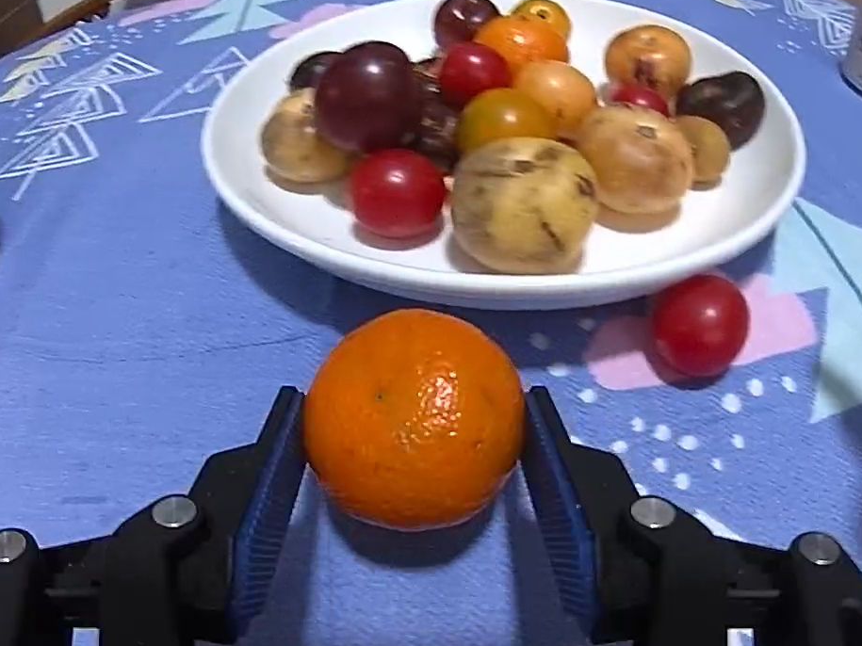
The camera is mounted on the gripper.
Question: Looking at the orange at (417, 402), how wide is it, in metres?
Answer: ~0.043 metres.

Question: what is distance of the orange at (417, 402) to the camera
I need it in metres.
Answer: ~0.102 metres.

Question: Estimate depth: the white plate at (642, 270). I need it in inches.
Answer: ~5.6 inches.

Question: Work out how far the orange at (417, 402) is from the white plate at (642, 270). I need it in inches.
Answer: ~3.0 inches.

